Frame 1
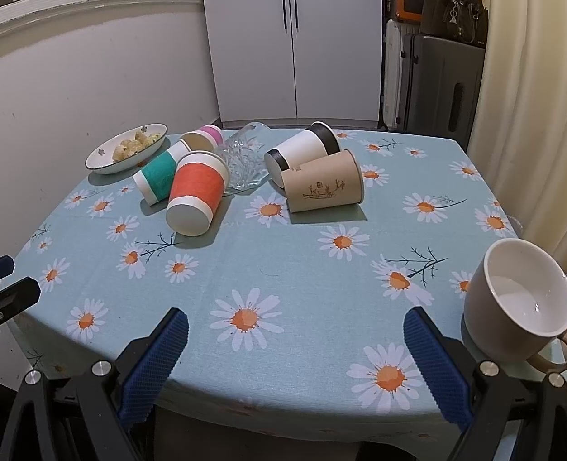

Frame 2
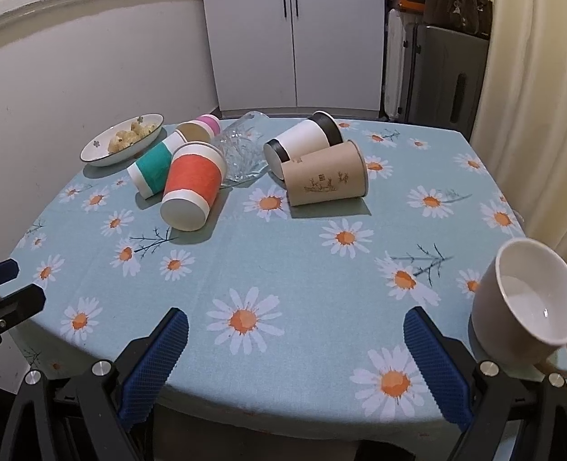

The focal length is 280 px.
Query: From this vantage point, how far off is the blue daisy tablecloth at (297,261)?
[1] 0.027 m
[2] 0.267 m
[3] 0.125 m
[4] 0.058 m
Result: 2
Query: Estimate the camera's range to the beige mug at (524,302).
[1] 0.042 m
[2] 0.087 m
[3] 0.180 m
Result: 3
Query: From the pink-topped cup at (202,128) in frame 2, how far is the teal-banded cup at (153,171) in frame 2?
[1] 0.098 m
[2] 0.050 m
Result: 1
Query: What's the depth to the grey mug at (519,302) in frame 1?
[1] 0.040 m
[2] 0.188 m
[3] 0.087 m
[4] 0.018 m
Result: 2
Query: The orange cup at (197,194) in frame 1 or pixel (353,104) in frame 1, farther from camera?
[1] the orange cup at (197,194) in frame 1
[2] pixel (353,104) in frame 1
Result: 2
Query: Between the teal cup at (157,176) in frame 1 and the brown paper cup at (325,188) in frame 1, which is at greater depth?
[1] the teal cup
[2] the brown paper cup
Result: 1
